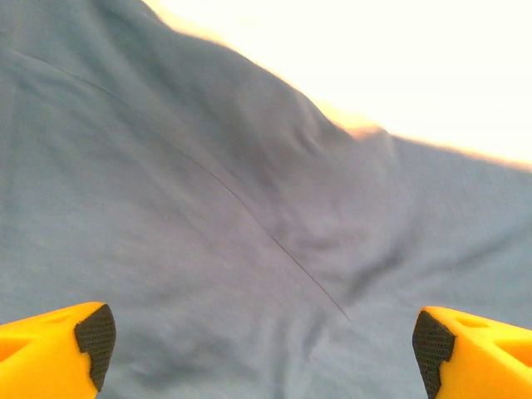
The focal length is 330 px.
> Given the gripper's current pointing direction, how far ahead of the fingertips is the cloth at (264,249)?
About 3.8 inches, forward only.
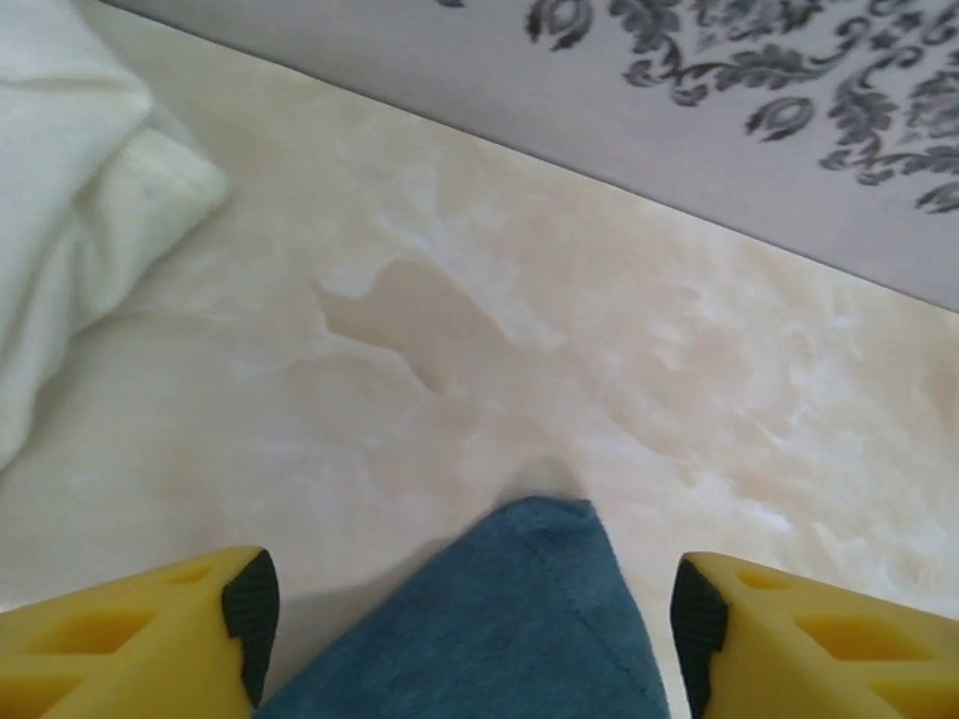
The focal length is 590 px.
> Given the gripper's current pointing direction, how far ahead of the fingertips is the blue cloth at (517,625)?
About 0.8 inches, forward only.
